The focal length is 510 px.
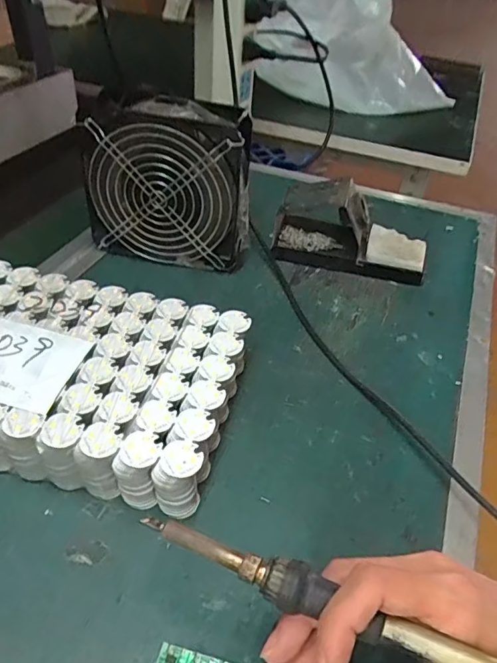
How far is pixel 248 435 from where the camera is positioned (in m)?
0.373

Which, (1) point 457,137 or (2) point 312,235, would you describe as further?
(1) point 457,137

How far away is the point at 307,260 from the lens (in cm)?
53.2

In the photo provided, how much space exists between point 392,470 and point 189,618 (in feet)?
0.544

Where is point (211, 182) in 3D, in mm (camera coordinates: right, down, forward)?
(-33, -135, 457)

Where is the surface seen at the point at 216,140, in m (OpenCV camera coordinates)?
(-0.027, -0.163, 0.432)

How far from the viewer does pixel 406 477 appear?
0.353m

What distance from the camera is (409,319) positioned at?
47.9 cm

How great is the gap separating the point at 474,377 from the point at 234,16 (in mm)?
463

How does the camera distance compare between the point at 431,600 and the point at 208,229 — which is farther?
the point at 208,229

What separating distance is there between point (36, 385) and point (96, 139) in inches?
9.41

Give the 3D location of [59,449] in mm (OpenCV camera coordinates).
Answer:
(-112, 70, 298)

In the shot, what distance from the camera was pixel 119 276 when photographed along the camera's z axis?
0.537 m

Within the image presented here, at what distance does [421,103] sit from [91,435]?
0.930m

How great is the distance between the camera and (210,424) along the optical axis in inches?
12.41

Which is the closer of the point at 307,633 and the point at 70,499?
the point at 307,633

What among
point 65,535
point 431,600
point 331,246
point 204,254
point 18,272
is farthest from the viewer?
point 331,246

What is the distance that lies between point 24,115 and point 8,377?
1.737 ft

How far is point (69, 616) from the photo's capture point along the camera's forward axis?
27.7cm

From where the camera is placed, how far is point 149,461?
294 millimetres

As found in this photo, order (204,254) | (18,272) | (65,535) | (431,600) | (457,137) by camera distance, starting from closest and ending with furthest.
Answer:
(431,600) → (65,535) → (18,272) → (204,254) → (457,137)

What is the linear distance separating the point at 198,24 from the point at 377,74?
1.416ft

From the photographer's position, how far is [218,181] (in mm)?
455
